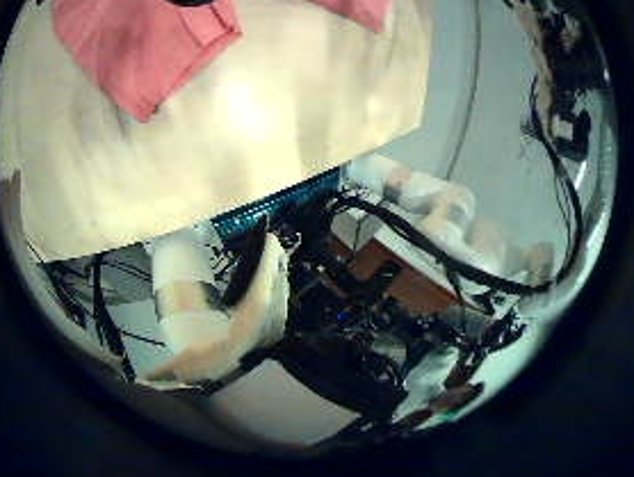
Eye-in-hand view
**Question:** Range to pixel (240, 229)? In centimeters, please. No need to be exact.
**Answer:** 36

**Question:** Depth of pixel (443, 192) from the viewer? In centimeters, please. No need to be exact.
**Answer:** 30

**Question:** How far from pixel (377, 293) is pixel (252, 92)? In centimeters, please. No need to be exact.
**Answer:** 33

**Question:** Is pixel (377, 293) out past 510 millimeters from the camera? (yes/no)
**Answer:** No.

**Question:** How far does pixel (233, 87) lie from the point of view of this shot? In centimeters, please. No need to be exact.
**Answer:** 12

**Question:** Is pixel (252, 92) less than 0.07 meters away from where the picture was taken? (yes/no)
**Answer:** No.

